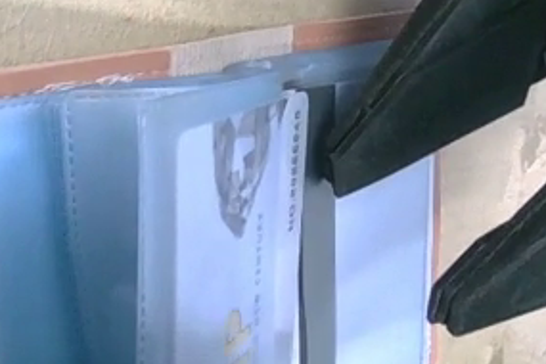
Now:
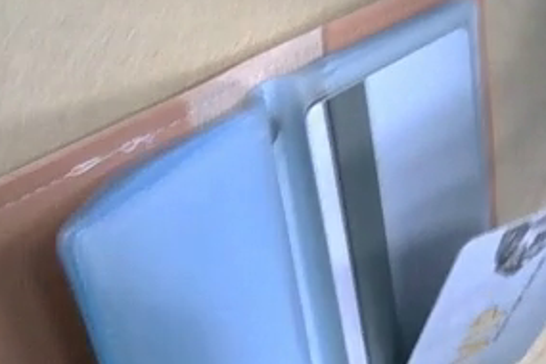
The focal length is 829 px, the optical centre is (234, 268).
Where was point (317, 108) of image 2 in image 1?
moved
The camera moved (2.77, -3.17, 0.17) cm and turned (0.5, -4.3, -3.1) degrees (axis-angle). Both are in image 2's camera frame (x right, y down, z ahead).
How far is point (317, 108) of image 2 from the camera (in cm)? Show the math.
In image 1: it moved, so can't triangulate
Estimated depth ≈ 17.5 cm
